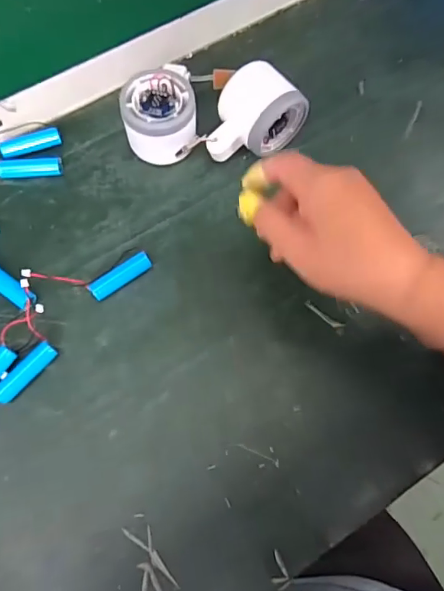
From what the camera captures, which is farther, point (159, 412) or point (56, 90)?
point (56, 90)

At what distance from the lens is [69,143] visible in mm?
404

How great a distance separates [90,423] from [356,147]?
0.318 m

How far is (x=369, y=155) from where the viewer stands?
41.2cm

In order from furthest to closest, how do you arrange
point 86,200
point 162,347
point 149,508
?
1. point 86,200
2. point 162,347
3. point 149,508

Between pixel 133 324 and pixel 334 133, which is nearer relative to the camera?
pixel 133 324

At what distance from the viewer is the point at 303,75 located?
437 mm

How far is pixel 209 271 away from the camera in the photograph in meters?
0.375

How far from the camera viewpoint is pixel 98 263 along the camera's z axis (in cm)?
37.6

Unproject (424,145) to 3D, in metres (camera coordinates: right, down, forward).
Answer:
(0.179, -0.133, 0.413)

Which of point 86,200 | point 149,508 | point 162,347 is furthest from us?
point 86,200

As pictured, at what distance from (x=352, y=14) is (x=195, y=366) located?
379 mm

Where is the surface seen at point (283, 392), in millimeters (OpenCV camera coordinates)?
(45, 72, 346)

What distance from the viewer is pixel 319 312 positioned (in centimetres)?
36.2

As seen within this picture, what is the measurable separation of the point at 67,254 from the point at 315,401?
22.5 cm

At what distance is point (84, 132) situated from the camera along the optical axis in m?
0.410

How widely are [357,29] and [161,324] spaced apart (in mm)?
348

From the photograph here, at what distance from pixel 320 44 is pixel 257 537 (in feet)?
1.417

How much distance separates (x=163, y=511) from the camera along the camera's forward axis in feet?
1.043

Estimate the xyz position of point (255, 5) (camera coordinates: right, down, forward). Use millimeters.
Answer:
(33, -286, 455)

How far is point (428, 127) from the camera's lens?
0.418 metres

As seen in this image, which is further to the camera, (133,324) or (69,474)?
(133,324)

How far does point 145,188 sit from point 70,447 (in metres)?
0.213
